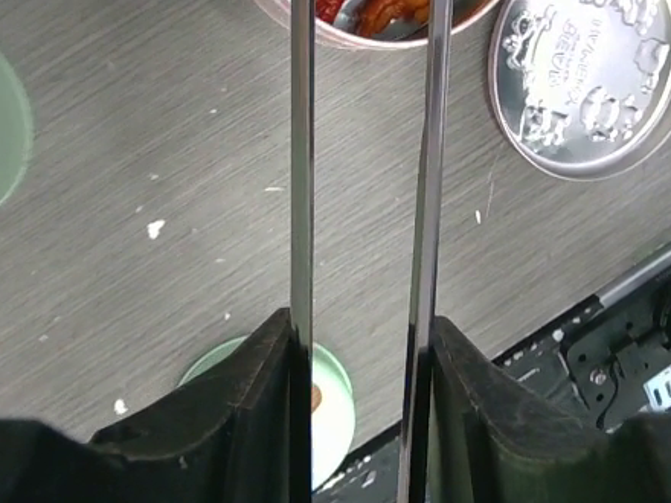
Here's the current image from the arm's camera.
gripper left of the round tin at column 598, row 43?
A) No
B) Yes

B

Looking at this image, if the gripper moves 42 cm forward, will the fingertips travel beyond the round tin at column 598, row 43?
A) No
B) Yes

B

